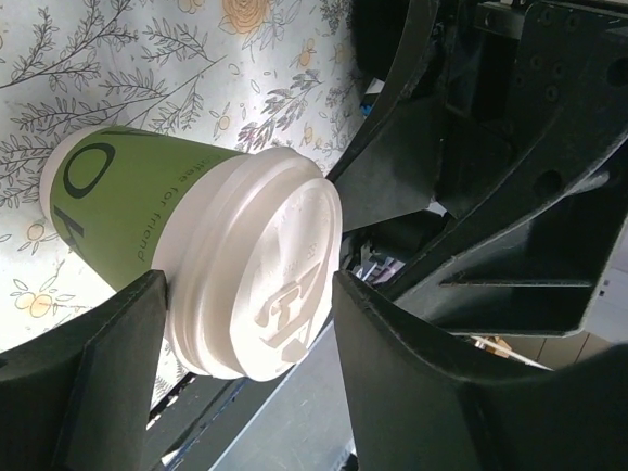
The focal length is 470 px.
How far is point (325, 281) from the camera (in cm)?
19.2
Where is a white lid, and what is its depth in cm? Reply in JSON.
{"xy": [251, 285], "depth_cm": 15.1}
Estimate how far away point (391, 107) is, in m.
0.196
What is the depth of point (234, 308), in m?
0.147
